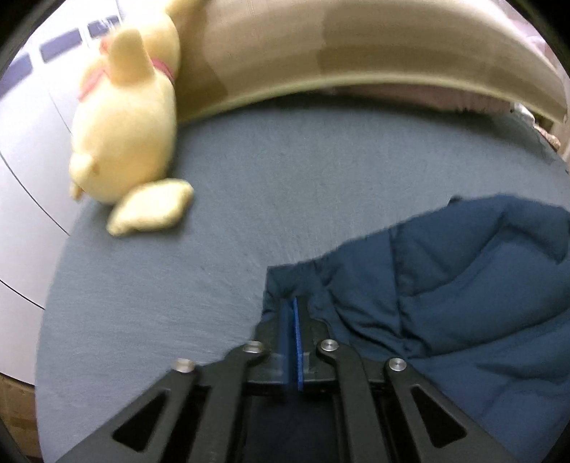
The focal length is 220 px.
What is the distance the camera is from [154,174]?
0.221 metres

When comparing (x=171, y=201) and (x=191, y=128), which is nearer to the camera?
(x=171, y=201)

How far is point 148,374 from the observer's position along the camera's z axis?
0.395 feet

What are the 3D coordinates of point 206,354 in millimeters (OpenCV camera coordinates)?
(-56, 86, 130)

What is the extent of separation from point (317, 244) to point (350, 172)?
9.5 centimetres

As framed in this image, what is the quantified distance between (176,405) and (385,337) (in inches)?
4.09

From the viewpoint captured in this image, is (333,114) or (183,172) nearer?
(183,172)

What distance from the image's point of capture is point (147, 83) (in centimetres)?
17.9

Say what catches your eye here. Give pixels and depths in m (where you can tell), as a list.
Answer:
- grey bed [322, 196]: 0.201 m
- yellow plush toy [124, 124]: 0.159 m
- navy puffer jacket [467, 286]

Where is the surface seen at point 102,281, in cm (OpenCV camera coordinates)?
(-20.0, 5.1, 17.6)

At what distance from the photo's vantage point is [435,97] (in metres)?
0.294

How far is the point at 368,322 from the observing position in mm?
106

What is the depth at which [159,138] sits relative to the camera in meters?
0.208

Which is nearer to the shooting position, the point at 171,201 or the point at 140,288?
the point at 140,288

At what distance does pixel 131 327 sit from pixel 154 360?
41mm

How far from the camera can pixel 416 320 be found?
96mm

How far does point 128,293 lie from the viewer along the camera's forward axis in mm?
164

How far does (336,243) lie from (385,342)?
3.49 inches
